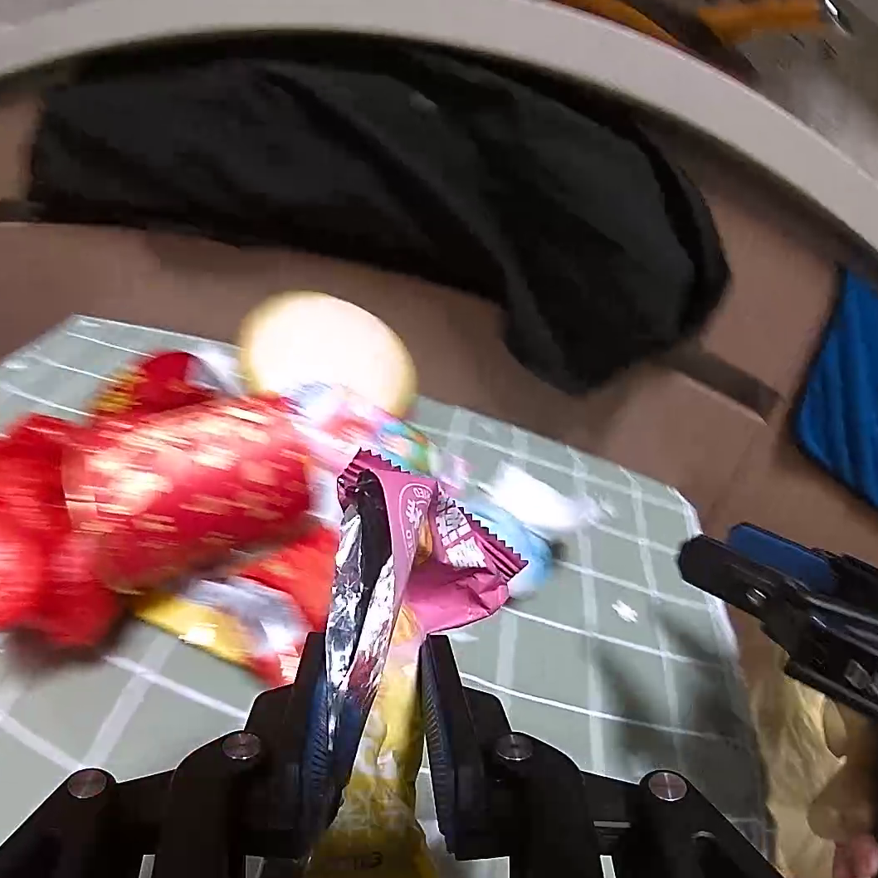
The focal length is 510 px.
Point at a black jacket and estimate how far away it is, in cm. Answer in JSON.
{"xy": [373, 195], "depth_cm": 30.5}
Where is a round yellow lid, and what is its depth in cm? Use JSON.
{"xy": [326, 353], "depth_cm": 29.7}
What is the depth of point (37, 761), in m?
0.139
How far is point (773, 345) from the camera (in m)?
0.297
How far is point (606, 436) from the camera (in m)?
0.387
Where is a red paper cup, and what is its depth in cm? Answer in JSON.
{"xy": [173, 527], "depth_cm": 16.4}
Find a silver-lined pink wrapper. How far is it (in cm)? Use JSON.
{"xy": [415, 568], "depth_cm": 11.9}
